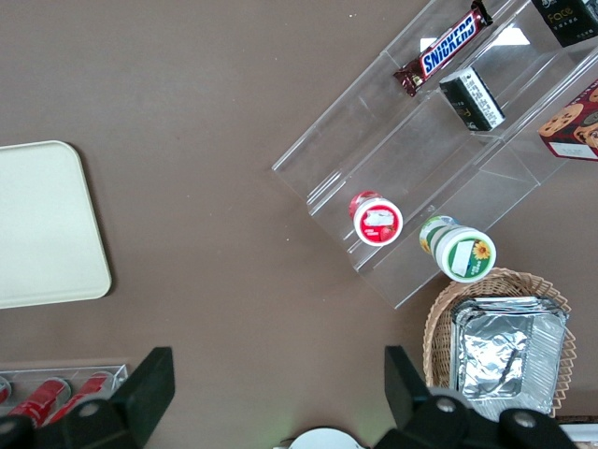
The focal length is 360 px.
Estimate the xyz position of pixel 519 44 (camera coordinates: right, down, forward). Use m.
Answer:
(0.309, -0.259, 0.511)

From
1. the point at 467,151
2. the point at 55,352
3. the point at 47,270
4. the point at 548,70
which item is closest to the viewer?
the point at 467,151

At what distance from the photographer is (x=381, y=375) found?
2.161ft

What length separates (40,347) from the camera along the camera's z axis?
2.132 ft

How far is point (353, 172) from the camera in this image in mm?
481

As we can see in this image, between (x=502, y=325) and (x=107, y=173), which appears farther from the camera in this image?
(x=107, y=173)

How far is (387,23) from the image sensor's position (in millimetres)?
517

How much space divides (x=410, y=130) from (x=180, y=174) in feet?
1.159

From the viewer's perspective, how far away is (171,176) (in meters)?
0.573

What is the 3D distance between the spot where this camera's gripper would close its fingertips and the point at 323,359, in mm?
534

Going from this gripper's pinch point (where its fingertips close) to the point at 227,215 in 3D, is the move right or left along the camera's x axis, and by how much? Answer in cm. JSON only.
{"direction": "left", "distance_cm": 11.4}

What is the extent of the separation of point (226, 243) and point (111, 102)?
0.916 feet

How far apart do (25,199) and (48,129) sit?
0.124m

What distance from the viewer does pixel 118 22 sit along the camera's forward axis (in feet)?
1.705

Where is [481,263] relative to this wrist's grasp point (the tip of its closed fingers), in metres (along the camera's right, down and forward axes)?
(0.187, -0.015, 0.202)

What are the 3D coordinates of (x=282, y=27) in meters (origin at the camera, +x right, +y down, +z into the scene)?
(-0.030, -0.287, 0.520)

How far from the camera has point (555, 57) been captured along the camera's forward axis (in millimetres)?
513

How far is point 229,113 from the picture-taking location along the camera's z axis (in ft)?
1.802

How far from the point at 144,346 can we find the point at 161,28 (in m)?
0.529

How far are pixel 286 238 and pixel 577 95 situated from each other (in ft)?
1.396

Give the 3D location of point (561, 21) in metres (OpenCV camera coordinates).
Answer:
(0.345, -0.273, 0.479)

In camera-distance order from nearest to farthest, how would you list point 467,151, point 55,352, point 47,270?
point 467,151, point 47,270, point 55,352

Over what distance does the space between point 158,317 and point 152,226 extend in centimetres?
16.6

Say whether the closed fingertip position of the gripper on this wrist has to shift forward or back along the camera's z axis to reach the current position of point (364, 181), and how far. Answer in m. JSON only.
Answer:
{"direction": "forward", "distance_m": 0.329}

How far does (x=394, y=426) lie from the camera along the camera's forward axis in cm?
68.3

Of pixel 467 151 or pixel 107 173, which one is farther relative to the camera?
pixel 107 173

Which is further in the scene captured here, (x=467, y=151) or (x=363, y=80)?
(x=363, y=80)
